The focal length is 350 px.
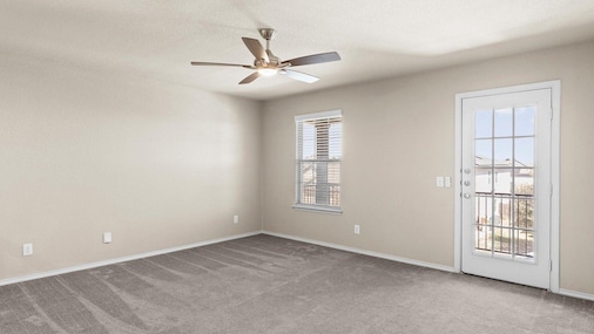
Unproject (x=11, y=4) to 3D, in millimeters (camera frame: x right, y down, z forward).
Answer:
(-2149, -1225, 2547)

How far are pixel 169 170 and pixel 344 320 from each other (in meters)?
3.38

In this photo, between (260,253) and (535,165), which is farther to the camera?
(260,253)

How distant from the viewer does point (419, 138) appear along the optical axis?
462 centimetres

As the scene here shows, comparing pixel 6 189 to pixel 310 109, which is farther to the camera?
pixel 310 109

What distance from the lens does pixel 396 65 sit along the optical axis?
4252 millimetres

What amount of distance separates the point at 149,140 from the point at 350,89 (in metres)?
3.00

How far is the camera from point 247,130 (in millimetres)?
6271

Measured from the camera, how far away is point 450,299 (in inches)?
135

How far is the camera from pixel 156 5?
8.62 ft

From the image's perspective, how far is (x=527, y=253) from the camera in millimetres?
3835

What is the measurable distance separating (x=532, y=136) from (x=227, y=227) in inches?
174

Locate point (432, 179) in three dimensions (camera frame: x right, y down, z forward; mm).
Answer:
(1691, 163, 4505)

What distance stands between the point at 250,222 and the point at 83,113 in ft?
10.6

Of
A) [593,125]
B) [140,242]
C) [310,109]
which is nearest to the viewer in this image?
[593,125]

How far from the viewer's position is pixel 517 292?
364 cm

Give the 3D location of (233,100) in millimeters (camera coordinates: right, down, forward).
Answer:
(-1109, -1147, 5998)

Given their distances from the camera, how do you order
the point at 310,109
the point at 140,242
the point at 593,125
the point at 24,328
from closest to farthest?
the point at 24,328 → the point at 593,125 → the point at 140,242 → the point at 310,109

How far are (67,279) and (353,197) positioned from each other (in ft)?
12.5

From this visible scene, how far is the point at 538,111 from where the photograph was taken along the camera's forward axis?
3.77m

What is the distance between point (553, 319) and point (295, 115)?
14.1 feet

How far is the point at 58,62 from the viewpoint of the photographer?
3988 millimetres

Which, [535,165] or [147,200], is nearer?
[535,165]
